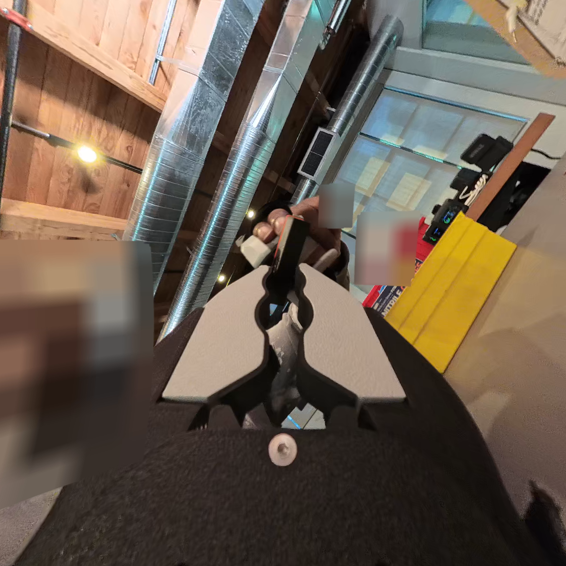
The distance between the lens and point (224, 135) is 9.4 ft.
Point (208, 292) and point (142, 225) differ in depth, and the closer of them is point (142, 225).
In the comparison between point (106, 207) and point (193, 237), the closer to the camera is point (106, 207).
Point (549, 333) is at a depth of 0.6 ft.
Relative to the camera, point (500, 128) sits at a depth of 10.4 ft.
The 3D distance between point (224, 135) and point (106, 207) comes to 5.1 ft.
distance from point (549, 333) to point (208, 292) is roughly 10.8 ft
